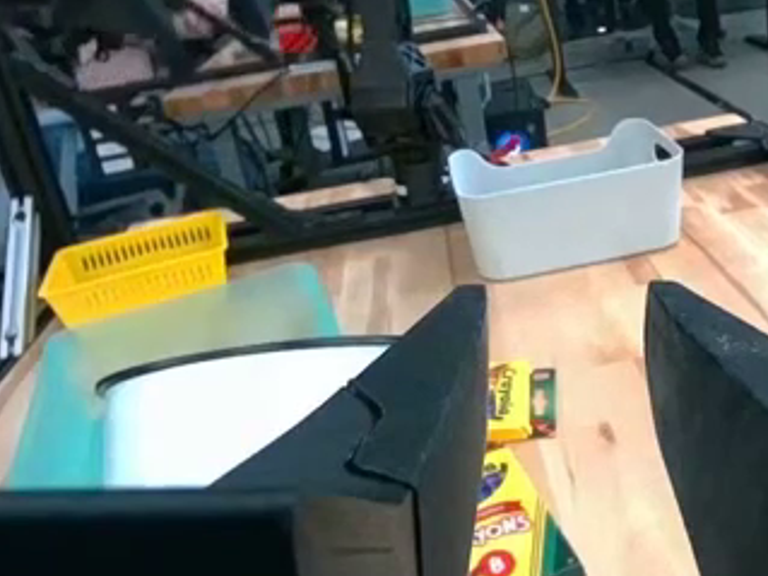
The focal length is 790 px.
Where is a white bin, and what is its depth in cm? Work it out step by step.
Location: (571, 210)
Edge pixels: (464, 218), (679, 179)
Size in the image = sqrt((679 - 464)^2 + (218 - 179)^2) = 219 px
Physical size: about 18.5 cm
Depth = focal length * physical size / size in the image = 790 * 18.5 / 219 = 66.7 cm
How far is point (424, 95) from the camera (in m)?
0.752
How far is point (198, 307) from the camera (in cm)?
67.7
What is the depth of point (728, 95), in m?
3.926
